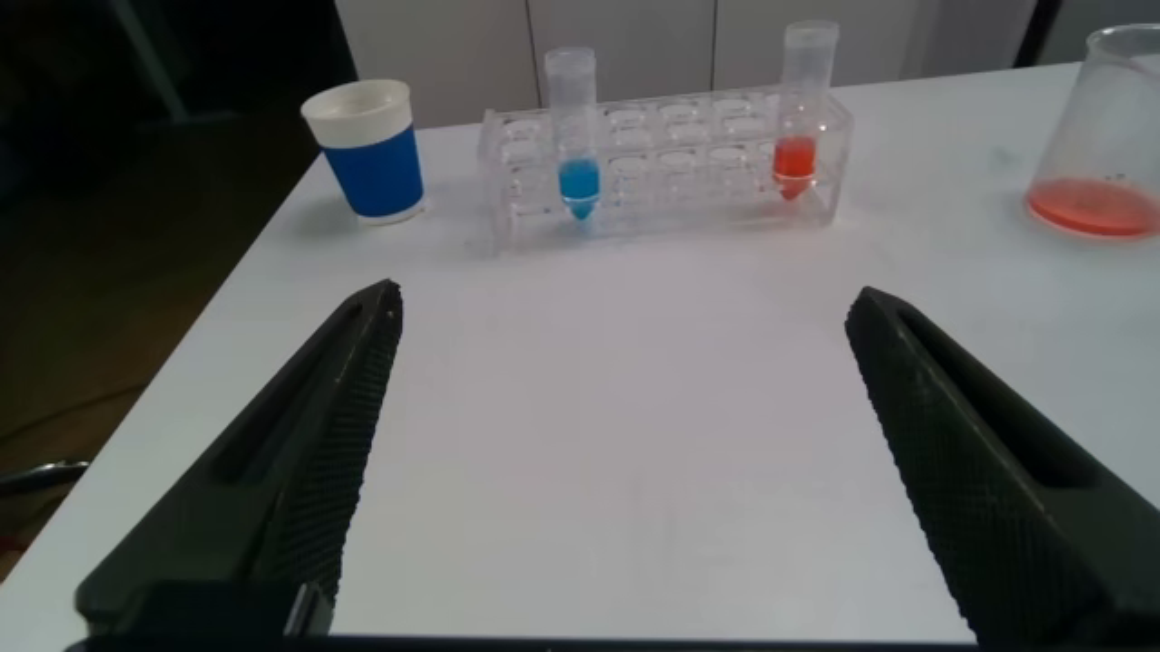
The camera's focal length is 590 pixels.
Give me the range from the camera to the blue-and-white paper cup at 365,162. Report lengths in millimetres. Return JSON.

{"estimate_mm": 423}

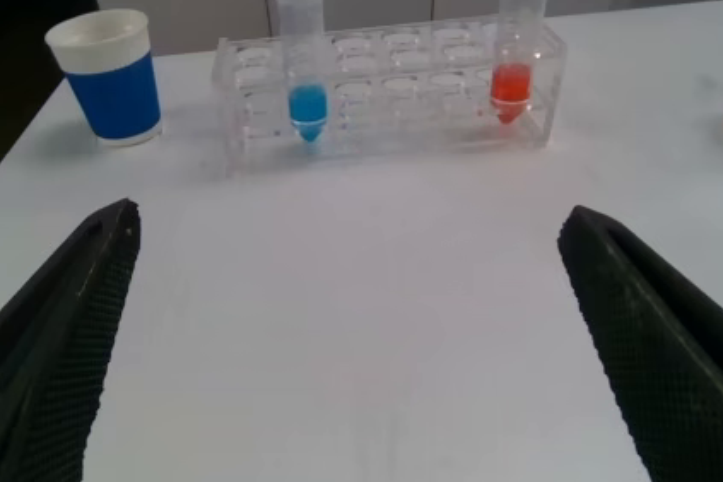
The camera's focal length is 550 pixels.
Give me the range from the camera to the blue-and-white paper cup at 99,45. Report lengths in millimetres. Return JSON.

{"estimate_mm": 399}

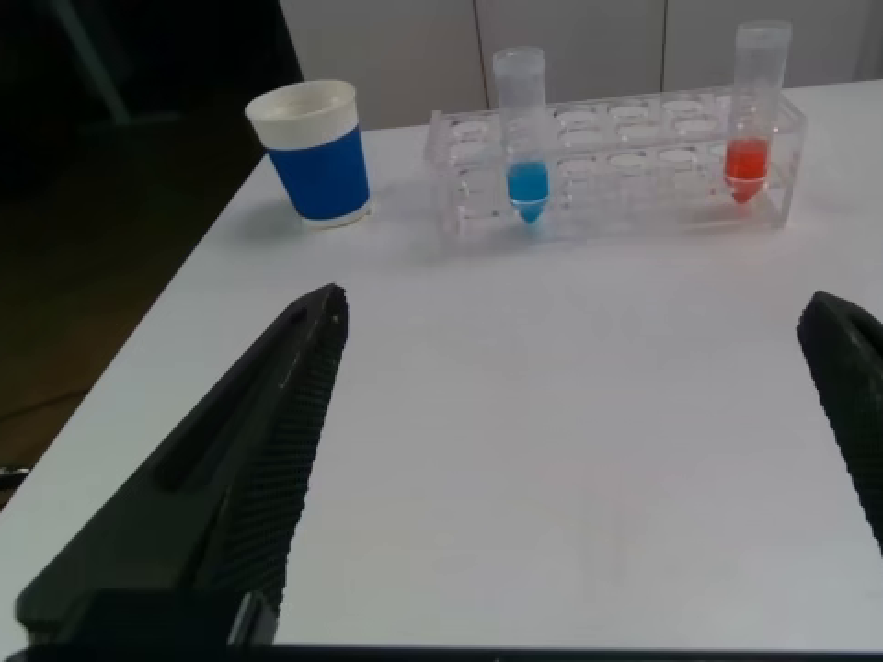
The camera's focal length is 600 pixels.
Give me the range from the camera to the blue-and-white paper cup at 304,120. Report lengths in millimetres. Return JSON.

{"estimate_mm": 400}

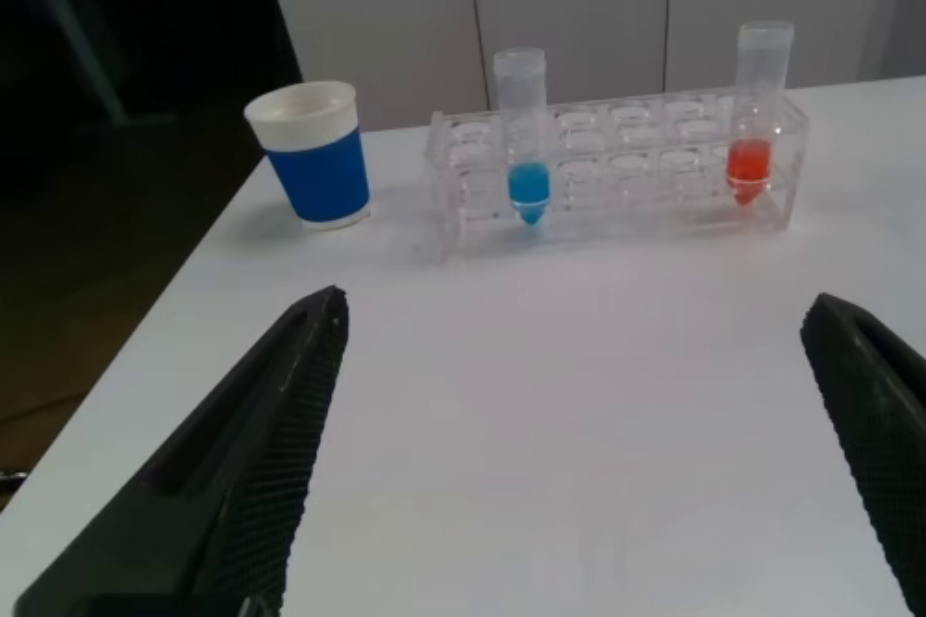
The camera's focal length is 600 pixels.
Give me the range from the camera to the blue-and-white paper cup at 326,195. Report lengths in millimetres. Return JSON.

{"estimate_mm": 443}

